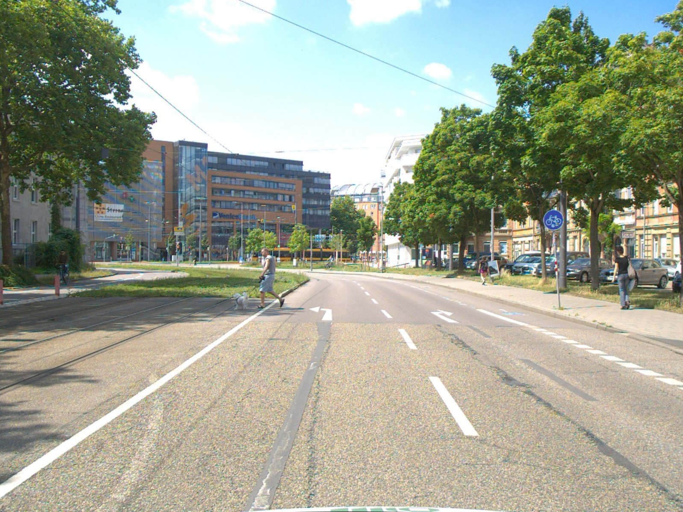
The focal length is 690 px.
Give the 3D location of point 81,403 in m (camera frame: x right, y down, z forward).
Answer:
(-2.71, 1.47, 7.22)

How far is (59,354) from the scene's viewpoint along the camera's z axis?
10.7m

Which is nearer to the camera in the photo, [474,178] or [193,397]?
[193,397]

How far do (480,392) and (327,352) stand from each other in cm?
365

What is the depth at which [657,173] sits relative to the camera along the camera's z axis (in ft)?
67.3

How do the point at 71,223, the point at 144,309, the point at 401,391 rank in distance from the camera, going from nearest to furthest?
the point at 401,391, the point at 144,309, the point at 71,223

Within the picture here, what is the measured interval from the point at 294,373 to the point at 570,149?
1589 cm

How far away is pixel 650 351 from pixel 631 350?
349 millimetres

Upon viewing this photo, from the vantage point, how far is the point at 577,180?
90.1 ft

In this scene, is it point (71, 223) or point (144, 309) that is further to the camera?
point (71, 223)

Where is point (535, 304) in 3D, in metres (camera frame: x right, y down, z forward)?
(6.46, 1.55, 22.95)

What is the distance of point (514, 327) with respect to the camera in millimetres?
15805

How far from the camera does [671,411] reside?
734cm

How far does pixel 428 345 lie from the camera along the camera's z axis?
40.3 feet

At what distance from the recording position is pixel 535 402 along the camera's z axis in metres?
7.58

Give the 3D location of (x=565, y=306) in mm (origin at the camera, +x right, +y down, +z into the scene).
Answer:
(6902, 1498, 21162)

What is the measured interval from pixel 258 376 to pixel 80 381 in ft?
7.26

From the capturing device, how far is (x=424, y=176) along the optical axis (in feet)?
171

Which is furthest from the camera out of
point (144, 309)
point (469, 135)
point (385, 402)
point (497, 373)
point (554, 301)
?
point (469, 135)

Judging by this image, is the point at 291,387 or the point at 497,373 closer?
the point at 291,387

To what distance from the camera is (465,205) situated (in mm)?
47772

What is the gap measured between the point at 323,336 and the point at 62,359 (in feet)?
15.8

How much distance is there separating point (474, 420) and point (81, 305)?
54.6 feet
